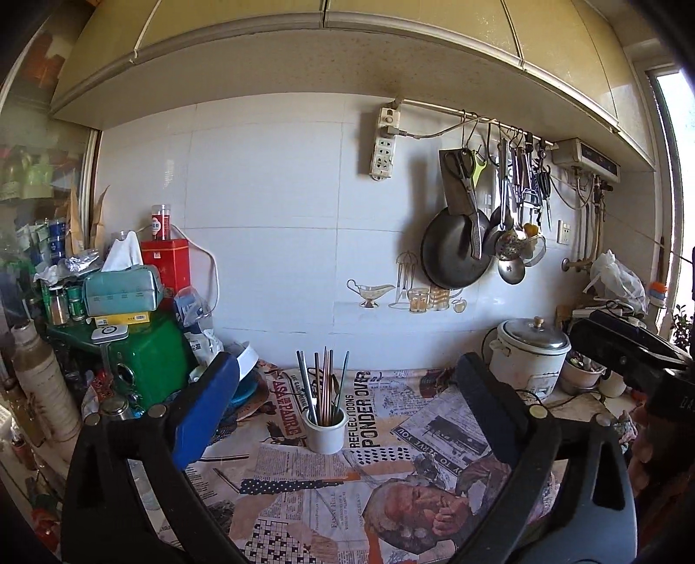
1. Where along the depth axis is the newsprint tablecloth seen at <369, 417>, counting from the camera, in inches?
25.1 inches or so.
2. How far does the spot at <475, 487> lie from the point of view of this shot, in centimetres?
Approximately 38.1 centimetres.
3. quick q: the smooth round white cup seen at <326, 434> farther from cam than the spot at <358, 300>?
No
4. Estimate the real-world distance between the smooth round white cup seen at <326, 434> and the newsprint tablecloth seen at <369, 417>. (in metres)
Roughly 0.195 metres.
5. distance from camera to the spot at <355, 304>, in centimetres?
The camera is 74.3 centimetres from the spot at <355, 304>.
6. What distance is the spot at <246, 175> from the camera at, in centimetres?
Close to 63.8 centimetres.
